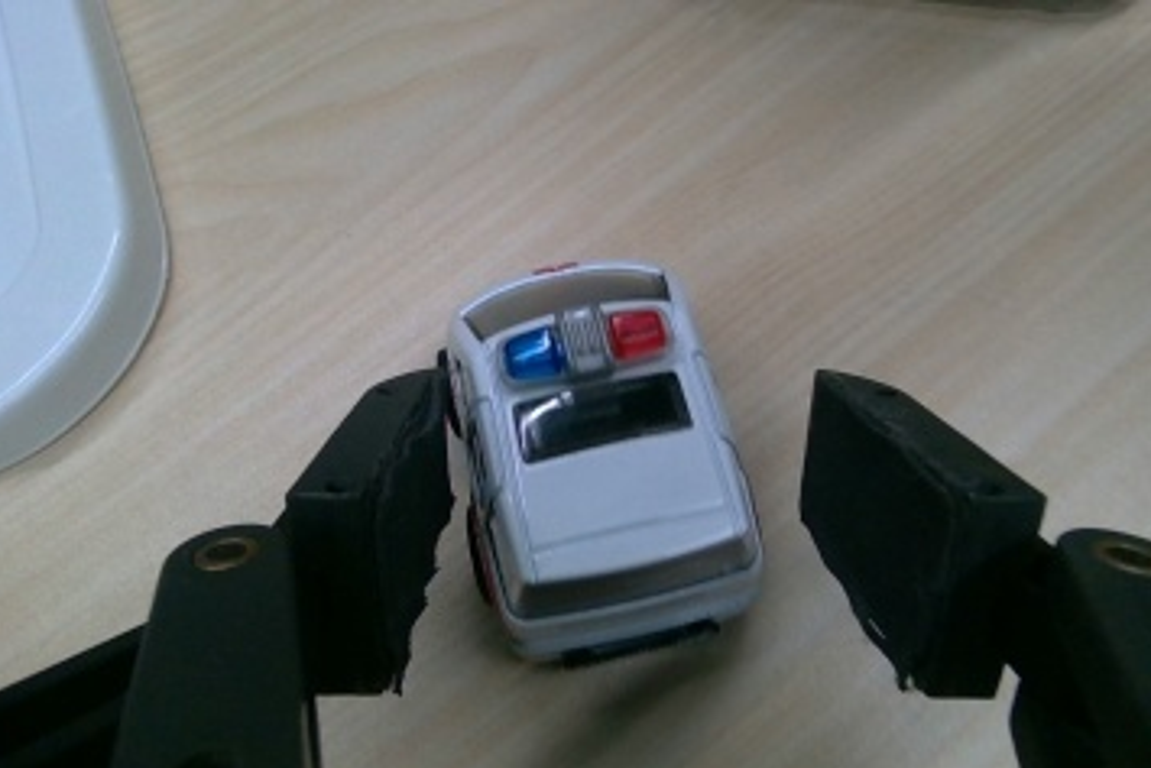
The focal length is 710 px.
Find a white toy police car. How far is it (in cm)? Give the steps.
Position in the image: (604, 445)
Endpoints: (551, 269), (638, 645)
Size in the image = sqrt((638 - 551)^2 + (645 - 269)^2) = 386 px
Actual size: about 5.6 cm
Distance = focal length * actual size / size in the image = 710 * 5.6 / 386 = 10.3 cm
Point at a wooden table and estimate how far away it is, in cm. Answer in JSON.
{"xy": [932, 196], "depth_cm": 14.5}
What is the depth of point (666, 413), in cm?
10.3
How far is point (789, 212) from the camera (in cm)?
14.6
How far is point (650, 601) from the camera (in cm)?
9.8
